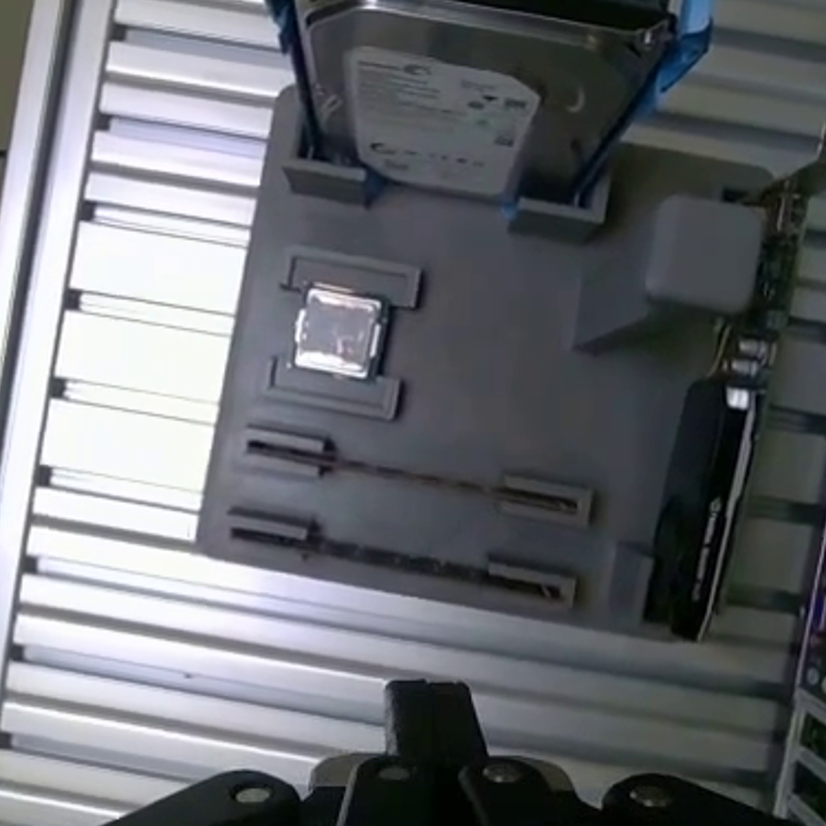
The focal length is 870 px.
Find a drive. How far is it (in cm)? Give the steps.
Position in the image: (432, 91)
Endpoints: (280, 26), (656, 100)
Size in pixels = √((656 - 280)² + (100 - 26)²) = 383 px
Real size ≈ 11.0 cm
Depth = focal length × real size / size in pixels = 870 × 11.0 / 383 = 25.0 cm
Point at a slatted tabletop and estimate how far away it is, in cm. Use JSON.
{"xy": [124, 344], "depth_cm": 38.1}
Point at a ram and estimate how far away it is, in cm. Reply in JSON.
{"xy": [413, 476], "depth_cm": 36.9}
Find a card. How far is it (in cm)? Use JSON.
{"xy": [714, 501], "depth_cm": 29.7}
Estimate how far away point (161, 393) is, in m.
0.38
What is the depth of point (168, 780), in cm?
38.3
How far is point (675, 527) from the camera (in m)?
0.32
